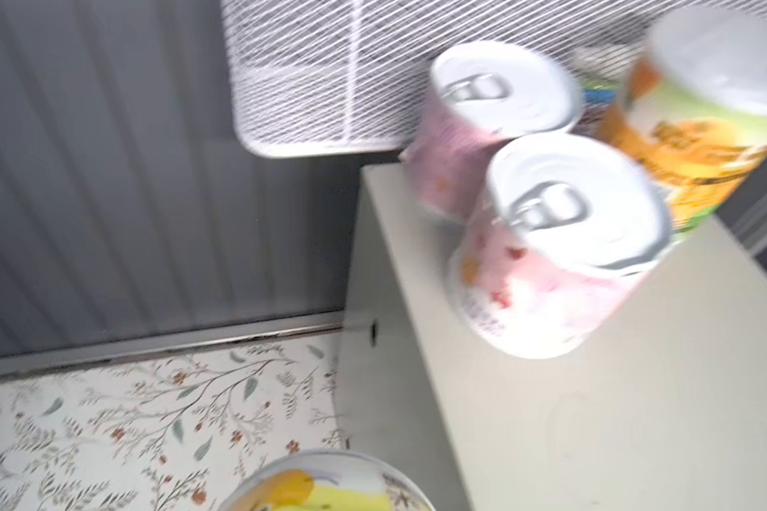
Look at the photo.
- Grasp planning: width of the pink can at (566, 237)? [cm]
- 6.9 centimetres.
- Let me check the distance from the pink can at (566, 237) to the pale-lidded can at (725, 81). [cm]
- 10.5 centimetres.
